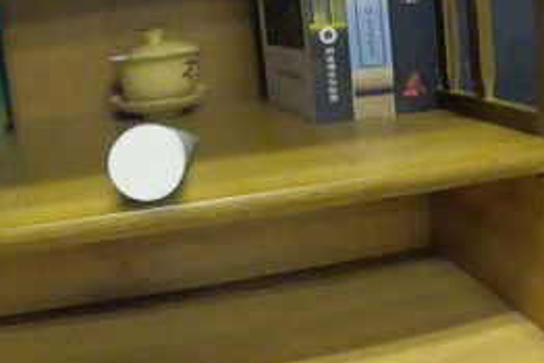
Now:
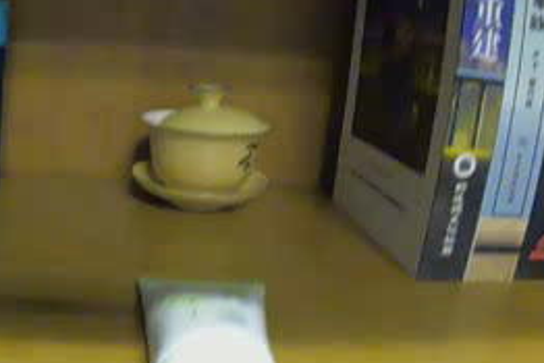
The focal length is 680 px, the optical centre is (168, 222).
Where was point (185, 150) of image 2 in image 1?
[141, 72]
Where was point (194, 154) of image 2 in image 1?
[148, 74]
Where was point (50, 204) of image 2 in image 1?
[56, 138]
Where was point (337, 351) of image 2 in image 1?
[248, 158]
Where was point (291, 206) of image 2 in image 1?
[242, 107]
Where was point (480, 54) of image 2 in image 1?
out of view
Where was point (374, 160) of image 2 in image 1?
[281, 54]
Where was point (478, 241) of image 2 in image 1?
[357, 88]
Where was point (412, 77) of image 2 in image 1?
out of view
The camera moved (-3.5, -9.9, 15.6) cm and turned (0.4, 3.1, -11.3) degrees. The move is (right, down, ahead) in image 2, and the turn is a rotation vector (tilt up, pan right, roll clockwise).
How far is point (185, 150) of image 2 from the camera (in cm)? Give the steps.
Same point in image 1: (141, 72)
Lens distortion: too large to triangulate
Depth by eye ≈ 44.3 cm
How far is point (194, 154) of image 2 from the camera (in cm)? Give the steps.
Same point in image 1: (148, 74)
Lens distortion: too large to triangulate
Depth by eye ≈ 44.3 cm
